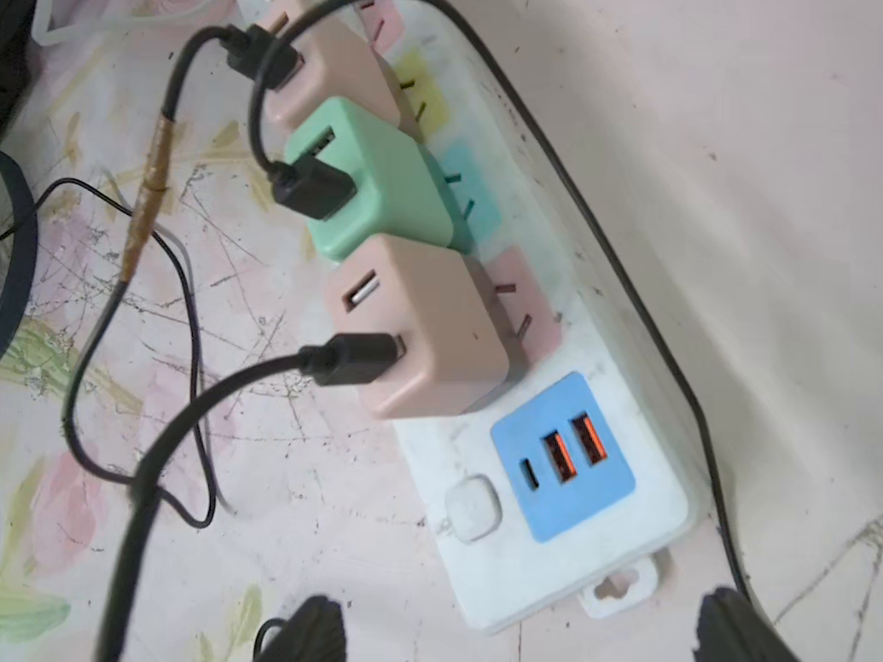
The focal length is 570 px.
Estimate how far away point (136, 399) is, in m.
0.300
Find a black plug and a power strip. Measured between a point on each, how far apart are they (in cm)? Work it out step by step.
Black plug: pixel (348, 364), depth ≈ 12.1 cm
Power strip: pixel (593, 492), depth ≈ 15.4 cm
Difference across the image ≈ 6.6 cm
Depth difference = 15.4 - 12.1 = 3.3 cm
Straight-line distance = sqrt(difference across the image^2 + depth difference^2) = sqrt(6.6^2 + 3.3^2) = 7.4 cm
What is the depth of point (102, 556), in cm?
29.4
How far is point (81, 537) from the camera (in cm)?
30.5
